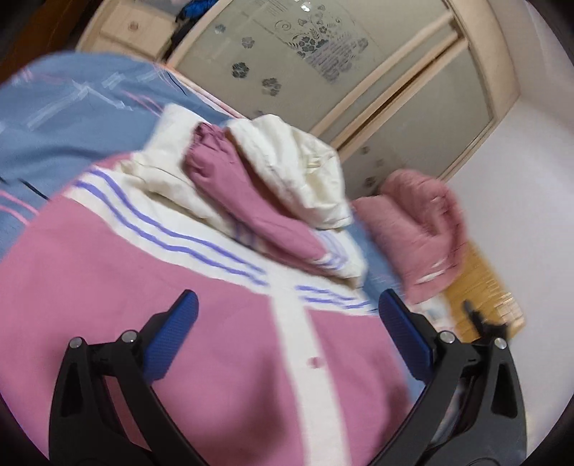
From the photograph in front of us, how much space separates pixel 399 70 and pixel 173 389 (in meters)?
1.41

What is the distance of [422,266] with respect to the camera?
0.81m

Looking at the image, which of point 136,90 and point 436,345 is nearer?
point 436,345

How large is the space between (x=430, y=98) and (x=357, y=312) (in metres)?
1.33

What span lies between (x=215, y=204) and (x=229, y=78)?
0.86 m

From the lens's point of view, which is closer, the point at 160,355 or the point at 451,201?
the point at 160,355

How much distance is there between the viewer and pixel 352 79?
34.54 inches

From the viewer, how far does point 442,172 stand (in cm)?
136.6

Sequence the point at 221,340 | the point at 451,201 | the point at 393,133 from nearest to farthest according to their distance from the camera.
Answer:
the point at 221,340 → the point at 451,201 → the point at 393,133

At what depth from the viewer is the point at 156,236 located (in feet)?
0.59

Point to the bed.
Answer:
(53, 118)

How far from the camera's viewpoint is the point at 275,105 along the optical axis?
0.93 m

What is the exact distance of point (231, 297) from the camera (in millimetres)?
202

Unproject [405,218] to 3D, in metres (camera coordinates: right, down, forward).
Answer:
(0.562, -0.045, 0.950)

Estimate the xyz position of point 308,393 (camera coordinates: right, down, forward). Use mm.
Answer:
(21, 167, 174)

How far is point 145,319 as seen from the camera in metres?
0.12

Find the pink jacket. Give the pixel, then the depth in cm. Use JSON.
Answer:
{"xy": [107, 286], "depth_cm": 11.0}

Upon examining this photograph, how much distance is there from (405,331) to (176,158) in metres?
0.26

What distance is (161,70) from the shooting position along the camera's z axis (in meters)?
0.48
